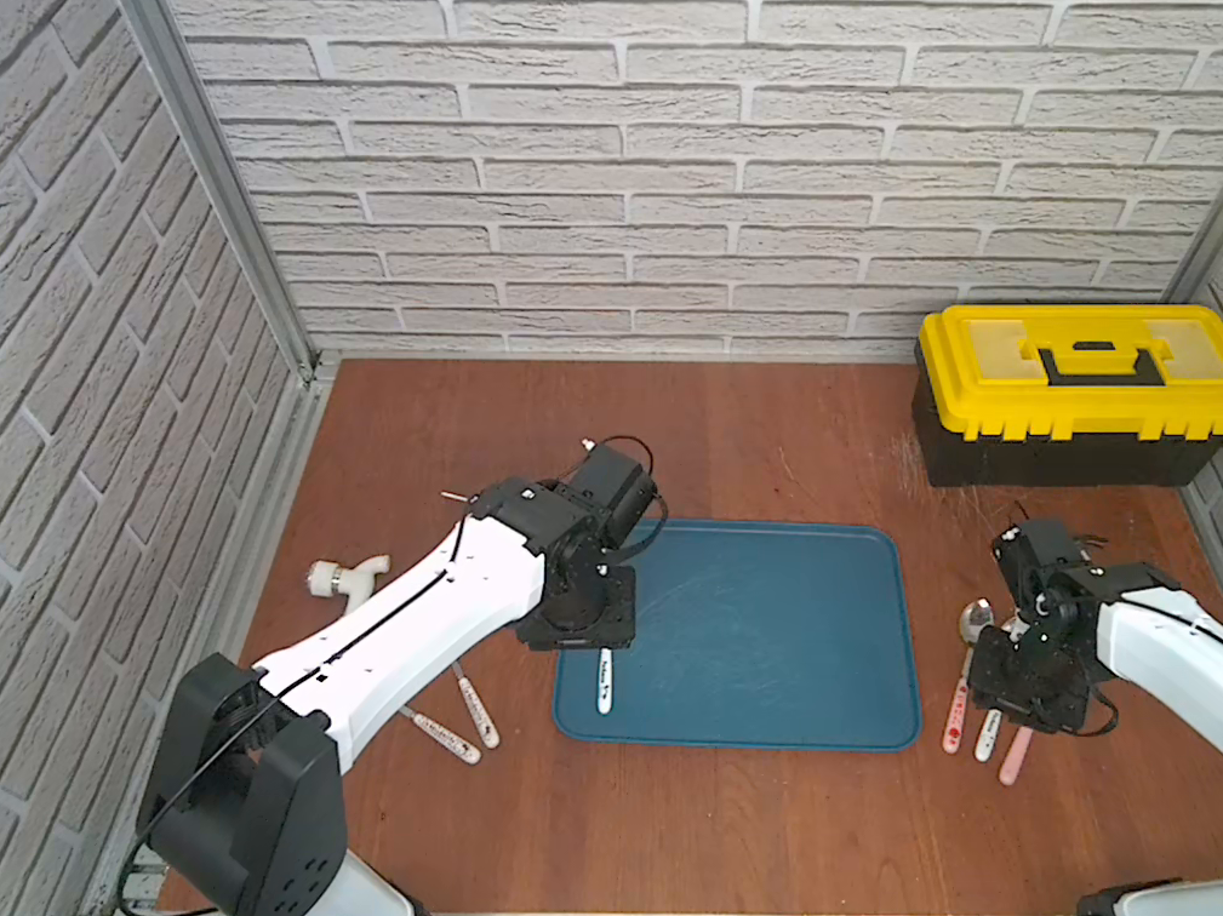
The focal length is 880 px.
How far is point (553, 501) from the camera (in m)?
0.623
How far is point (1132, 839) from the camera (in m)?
0.838
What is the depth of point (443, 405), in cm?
117.9
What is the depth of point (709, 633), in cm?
96.1
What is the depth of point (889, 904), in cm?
80.3
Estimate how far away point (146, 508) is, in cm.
90.6
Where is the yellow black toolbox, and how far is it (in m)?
(1011, 394), 0.972 m
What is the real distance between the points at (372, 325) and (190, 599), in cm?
43.1
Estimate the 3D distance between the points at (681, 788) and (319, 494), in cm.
57.7
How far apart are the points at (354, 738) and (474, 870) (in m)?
0.426
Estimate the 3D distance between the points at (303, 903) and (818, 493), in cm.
75.0
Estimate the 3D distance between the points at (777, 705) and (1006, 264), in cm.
64.6
